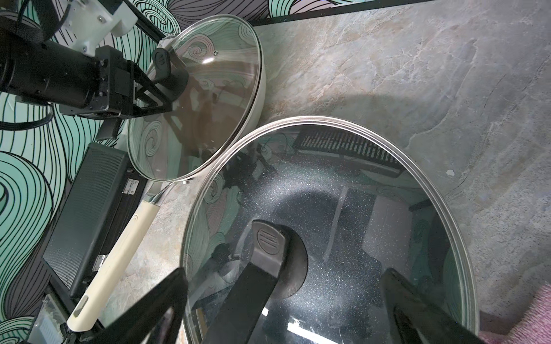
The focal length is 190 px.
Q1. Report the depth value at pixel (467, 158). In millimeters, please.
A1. Roughly 237 millimeters from the viewpoint.

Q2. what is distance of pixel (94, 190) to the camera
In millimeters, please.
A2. About 449 millimeters from the camera.

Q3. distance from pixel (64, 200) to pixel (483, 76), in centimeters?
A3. Looks like 93.5 centimeters.

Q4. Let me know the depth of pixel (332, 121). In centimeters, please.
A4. I'd say 22.2 centimeters.

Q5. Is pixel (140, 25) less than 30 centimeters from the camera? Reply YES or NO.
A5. NO

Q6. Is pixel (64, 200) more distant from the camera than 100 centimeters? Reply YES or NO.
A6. NO

